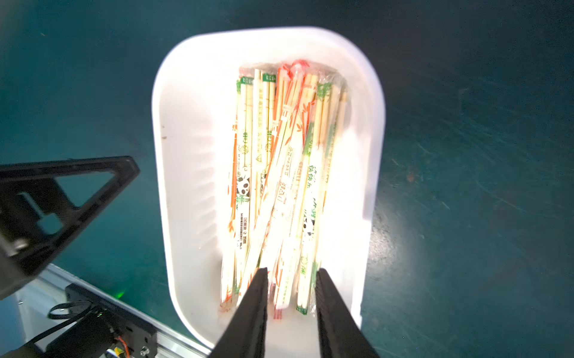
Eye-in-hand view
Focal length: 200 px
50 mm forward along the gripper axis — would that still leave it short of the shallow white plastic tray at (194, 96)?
yes
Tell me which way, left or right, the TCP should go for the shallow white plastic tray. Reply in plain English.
Hmm, left.
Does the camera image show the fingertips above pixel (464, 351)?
Yes.
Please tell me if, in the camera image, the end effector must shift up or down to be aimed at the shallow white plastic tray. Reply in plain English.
Needs to go up.
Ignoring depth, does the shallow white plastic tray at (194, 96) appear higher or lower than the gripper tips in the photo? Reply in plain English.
The shallow white plastic tray at (194, 96) is higher in the photo.
